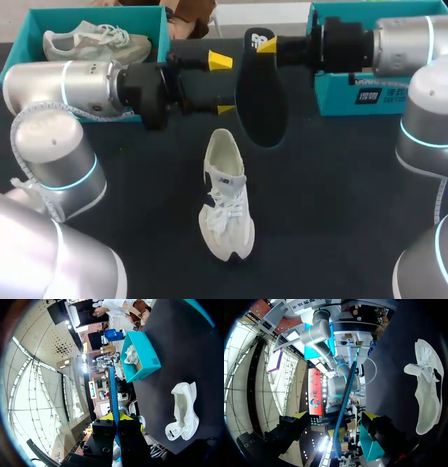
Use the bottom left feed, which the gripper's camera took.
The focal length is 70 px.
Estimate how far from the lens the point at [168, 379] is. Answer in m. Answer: The z-distance from the camera to the point at [168, 379] is 0.34 m.
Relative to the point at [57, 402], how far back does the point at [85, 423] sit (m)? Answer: With the point at [57, 402] set to zero depth, the point at [85, 423] sits at 2.05 m.
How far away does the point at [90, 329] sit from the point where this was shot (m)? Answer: From the viewpoint of this photo, the point at [90, 329] is 5.06 m away.
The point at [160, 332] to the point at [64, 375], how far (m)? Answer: As the crow flies, the point at [160, 332] to the point at [64, 375] is 7.52 m.
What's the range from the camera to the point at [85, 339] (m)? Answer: Relative to the camera, the point at [85, 339] sits at a depth of 5.55 m.
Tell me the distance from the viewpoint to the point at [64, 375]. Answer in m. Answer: The camera sees the point at [64, 375] at a depth of 5.69 m.
